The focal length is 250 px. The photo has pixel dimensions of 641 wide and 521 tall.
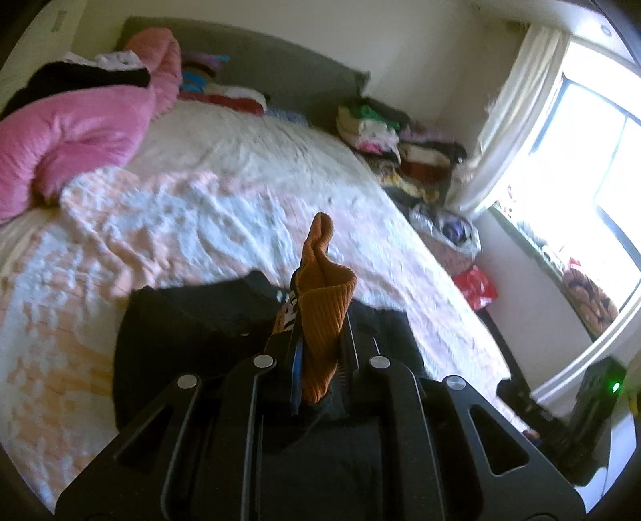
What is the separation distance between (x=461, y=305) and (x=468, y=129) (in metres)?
1.984

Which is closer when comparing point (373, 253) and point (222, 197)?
point (222, 197)

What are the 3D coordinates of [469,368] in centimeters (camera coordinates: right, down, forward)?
(30.3, 22.9, 39.6)

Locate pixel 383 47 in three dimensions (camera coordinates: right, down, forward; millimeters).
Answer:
(577, -1906, 1604)

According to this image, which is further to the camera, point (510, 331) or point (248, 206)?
point (510, 331)

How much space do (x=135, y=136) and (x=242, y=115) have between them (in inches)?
36.97

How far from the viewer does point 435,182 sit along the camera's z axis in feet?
5.788

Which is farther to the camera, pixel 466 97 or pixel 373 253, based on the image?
pixel 466 97

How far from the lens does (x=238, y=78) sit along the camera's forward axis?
135.7 centimetres

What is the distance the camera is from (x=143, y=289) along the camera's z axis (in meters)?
0.235

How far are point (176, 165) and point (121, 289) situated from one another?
428 millimetres

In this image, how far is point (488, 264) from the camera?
1.533 meters

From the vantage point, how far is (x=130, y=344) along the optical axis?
0.186 metres

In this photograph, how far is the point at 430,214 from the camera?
1618mm

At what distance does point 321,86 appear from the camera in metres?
1.599

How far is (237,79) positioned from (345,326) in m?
1.893

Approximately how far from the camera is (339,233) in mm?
597
